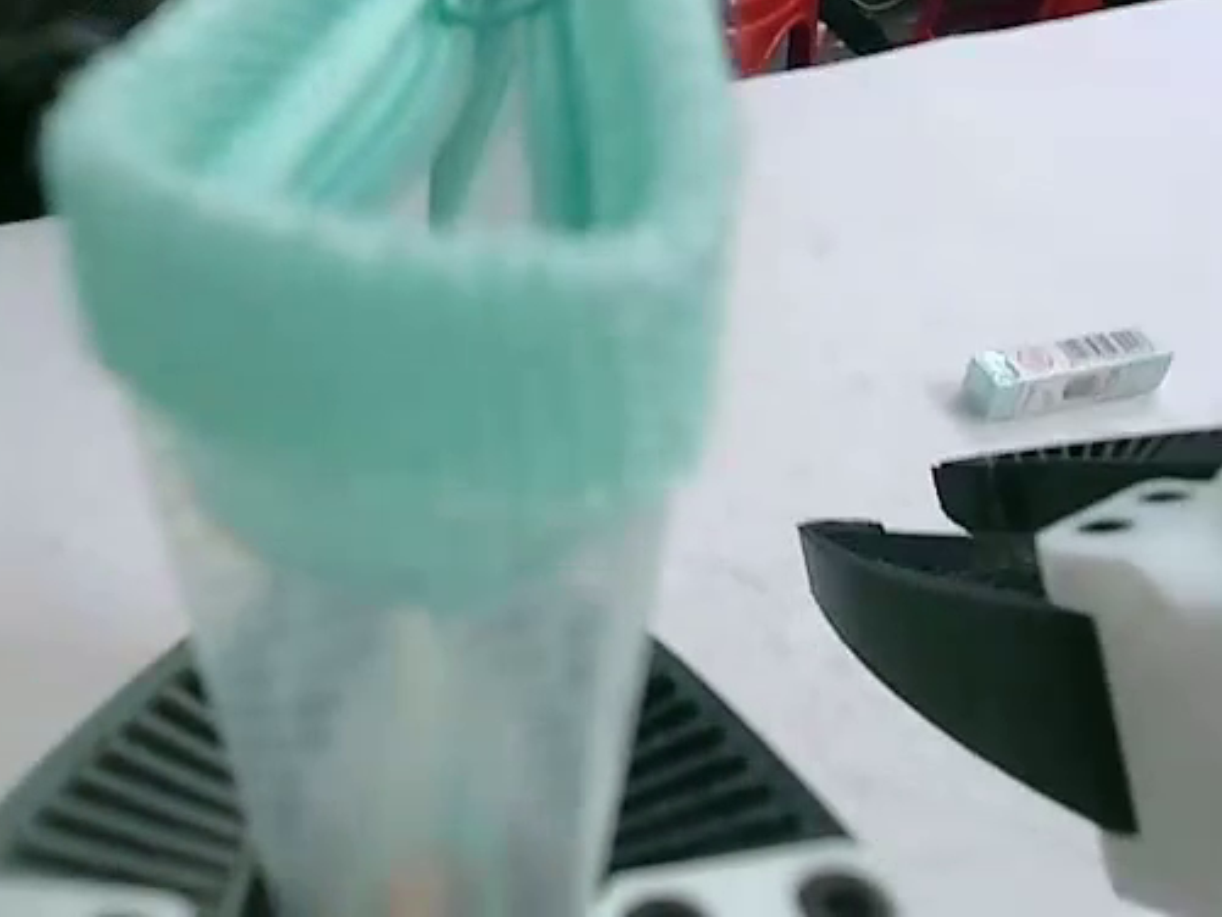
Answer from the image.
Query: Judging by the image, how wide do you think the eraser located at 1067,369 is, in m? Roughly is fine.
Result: 0.02 metres
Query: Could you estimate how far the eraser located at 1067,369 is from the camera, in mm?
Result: 330 millimetres
